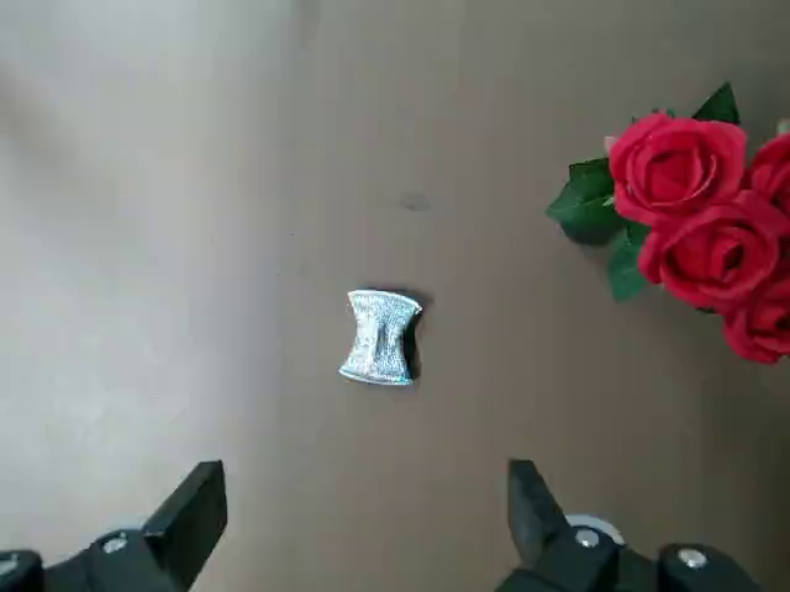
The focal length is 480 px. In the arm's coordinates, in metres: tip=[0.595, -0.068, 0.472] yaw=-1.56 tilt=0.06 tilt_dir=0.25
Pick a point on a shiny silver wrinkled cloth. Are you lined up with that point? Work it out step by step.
Shiny silver wrinkled cloth: pixel (385, 313)
Going straight down, the gripper lands at: (396, 322)
Gap right in the picture ≈ -0.014 m
Gap up in the picture ≈ 0.011 m
Picture right, in the arm's axes = (cos(yaw), sin(yaw)) = (cos(-1.56), sin(-1.56)) = (0.011, -1.000)
Picture up, in the arm's axes = (-sin(yaw), cos(yaw)) = (1.000, 0.011)
Move = gap right · picture right + gap up · picture up = -0.014 · (0.011, -1.000) + 0.011 · (1.000, 0.011) = (0.011, 0.014) m
Target = tip + move = (0.595, -0.068) + (0.011, 0.014) = (0.606, -0.054) m
Distance to move = √(0.011² + 0.014²) = 0.018 m
Lined up (within 0.02 m)? 0.018 < 0.02, so yes
